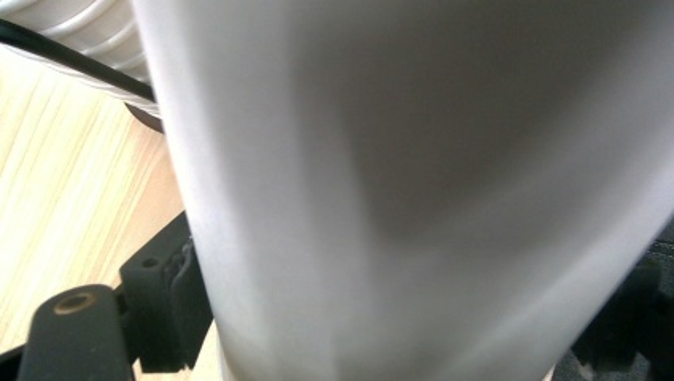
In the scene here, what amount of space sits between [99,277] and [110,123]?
0.336ft

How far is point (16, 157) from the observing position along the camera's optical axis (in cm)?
23.7

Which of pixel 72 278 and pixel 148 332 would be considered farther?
pixel 72 278

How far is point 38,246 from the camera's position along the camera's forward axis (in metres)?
0.23

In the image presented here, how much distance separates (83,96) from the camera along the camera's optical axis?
237 millimetres

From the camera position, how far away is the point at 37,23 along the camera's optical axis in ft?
0.35

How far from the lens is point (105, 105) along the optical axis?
0.23 m

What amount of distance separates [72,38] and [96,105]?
0.14 metres

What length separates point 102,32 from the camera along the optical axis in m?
0.12

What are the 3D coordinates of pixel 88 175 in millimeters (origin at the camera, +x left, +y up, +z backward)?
(167, 10, -230)

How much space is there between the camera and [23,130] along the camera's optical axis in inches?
9.40

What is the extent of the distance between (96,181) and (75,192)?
16mm

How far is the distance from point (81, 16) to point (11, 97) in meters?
0.19

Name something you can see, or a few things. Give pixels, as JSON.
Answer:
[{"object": "cup", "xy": [398, 183]}]

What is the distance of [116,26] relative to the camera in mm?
124

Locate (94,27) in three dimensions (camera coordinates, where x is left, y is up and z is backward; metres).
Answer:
(0.085, 0.057, -0.119)
